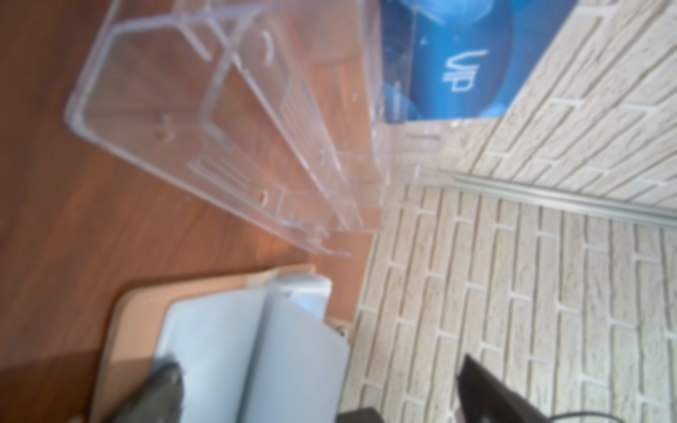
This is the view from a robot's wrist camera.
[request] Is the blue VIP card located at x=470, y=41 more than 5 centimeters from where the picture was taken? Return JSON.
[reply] {"estimate": true}
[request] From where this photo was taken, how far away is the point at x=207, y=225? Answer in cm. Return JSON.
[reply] {"estimate_cm": 10}
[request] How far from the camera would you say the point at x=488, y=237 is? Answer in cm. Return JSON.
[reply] {"estimate_cm": 72}
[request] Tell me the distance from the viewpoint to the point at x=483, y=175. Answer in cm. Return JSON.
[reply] {"estimate_cm": 74}
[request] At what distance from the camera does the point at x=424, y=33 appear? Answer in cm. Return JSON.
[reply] {"estimate_cm": 9}
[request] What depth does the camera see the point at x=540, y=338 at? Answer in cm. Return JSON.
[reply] {"estimate_cm": 63}
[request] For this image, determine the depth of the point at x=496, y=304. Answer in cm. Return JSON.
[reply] {"estimate_cm": 67}
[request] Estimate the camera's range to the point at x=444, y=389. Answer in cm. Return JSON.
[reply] {"estimate_cm": 63}
